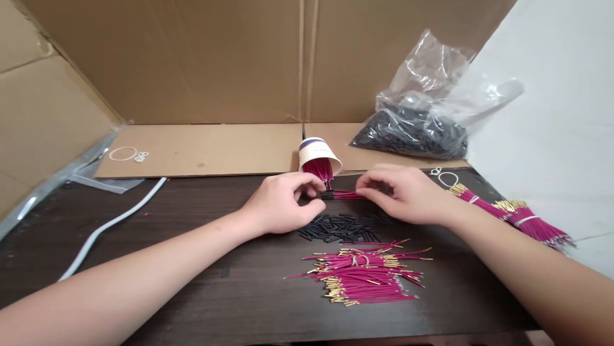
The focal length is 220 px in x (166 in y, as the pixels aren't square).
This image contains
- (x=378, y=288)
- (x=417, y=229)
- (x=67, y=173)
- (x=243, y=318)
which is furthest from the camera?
(x=67, y=173)

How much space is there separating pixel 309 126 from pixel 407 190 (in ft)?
1.077

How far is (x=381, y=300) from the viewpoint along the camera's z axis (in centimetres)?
24.1

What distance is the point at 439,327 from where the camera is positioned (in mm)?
223

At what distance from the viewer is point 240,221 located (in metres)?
0.269

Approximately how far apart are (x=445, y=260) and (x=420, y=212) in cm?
10.9

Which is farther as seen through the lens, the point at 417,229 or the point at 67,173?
the point at 67,173

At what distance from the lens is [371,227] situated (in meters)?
0.325

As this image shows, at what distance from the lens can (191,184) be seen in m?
0.384

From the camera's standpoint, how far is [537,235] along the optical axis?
30.1cm

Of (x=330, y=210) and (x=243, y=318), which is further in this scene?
(x=330, y=210)

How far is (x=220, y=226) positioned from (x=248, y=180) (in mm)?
151

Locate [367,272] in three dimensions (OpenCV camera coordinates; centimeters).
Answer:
(7.6, 16.5, 26.0)

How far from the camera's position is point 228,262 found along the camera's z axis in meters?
0.276

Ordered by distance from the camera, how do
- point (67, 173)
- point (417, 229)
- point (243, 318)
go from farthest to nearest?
point (67, 173), point (417, 229), point (243, 318)

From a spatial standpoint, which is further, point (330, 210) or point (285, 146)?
point (285, 146)

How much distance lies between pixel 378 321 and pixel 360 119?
0.510 metres

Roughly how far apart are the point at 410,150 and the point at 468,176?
143mm

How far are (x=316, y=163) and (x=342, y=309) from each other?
29.0 cm

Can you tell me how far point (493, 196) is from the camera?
398 mm

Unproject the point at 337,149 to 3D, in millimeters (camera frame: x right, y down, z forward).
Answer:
(64, -64, 477)

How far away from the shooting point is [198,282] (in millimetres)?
257

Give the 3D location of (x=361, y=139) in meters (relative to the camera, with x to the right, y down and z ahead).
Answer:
(0.113, -0.091, 0.467)
